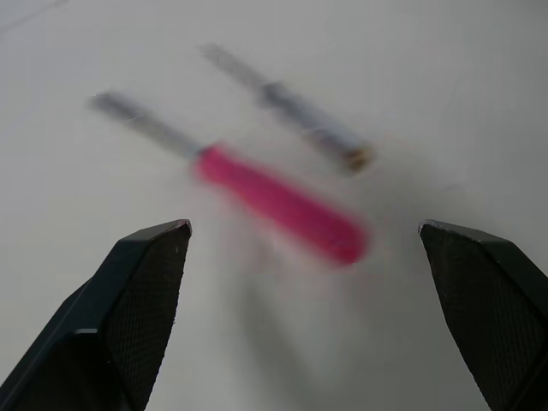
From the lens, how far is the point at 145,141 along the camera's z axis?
0.580 ft

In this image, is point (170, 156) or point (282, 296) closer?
point (282, 296)

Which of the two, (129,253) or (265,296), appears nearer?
(129,253)

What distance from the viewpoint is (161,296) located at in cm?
7.7

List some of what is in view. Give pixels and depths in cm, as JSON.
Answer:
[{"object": "pink screwdriver", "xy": [282, 205], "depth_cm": 14.8}]

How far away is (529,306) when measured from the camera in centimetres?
5.9

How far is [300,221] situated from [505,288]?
86 millimetres

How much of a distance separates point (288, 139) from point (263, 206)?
42mm

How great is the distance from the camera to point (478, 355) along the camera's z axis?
0.072m

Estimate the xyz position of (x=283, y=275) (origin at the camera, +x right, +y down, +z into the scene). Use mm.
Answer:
(4, 28, 139)

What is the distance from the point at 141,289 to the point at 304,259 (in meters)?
0.085

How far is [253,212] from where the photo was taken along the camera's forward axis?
0.497 feet

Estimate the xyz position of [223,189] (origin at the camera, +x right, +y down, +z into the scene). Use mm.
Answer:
(-24, -8, 160)

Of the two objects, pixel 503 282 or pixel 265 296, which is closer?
pixel 503 282

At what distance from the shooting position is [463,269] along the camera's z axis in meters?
0.079

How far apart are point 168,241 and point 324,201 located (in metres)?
0.087

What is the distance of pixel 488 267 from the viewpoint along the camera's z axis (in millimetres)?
69

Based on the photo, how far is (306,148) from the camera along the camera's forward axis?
0.545 feet
